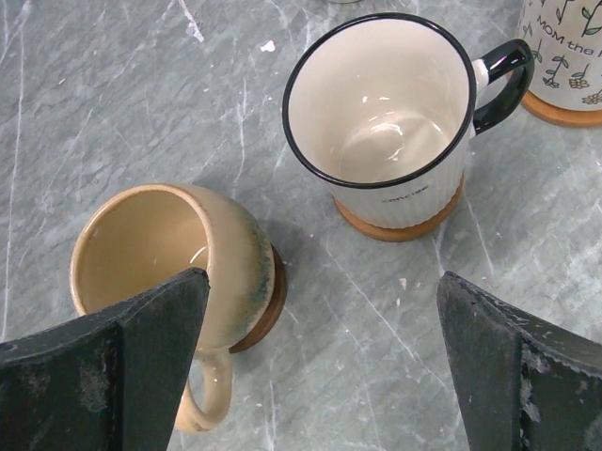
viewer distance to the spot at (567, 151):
0.245 meters.
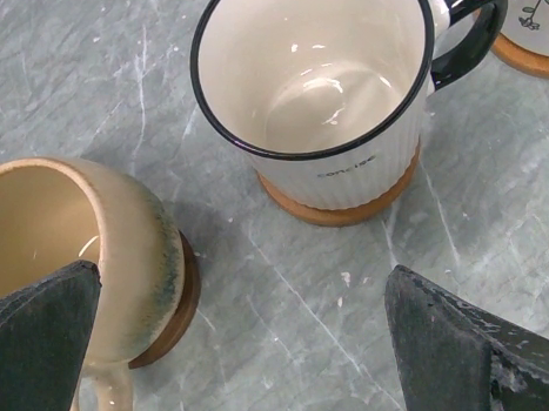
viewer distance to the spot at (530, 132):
0.261 meters.
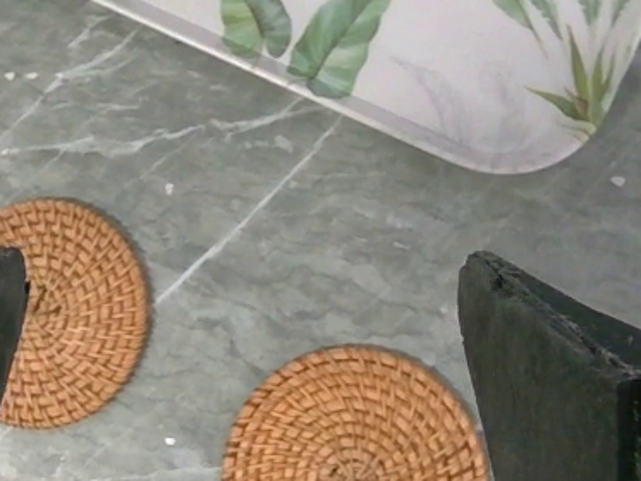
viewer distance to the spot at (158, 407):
0.324 meters.
